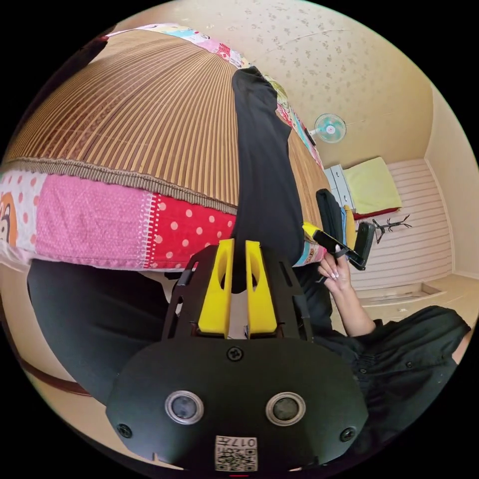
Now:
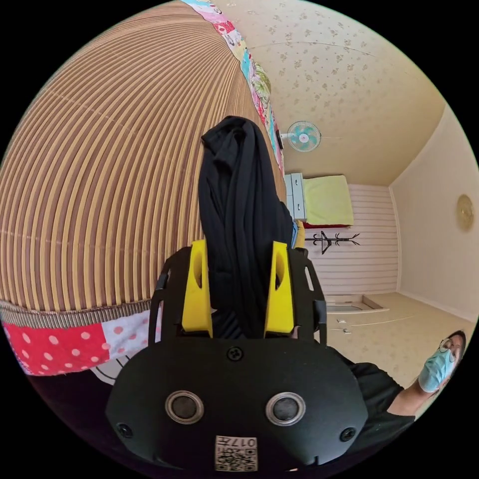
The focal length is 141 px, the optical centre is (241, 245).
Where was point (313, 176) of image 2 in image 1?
[351, 165]
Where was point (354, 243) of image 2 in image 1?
[406, 226]
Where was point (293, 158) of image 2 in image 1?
[328, 152]
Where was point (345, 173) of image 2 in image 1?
[381, 154]
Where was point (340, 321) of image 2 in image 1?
[400, 309]
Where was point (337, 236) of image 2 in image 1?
[388, 221]
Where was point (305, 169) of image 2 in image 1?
[342, 160]
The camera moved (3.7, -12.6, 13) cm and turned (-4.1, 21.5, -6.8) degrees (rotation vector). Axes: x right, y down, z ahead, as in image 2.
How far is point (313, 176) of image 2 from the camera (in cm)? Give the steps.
Same point in image 1: (351, 165)
Lens distortion: too large to triangulate
Estimated depth ~ 247.2 cm
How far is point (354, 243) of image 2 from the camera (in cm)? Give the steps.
Same point in image 1: (406, 226)
Lens distortion: too large to triangulate
Estimated depth ~ 236.9 cm
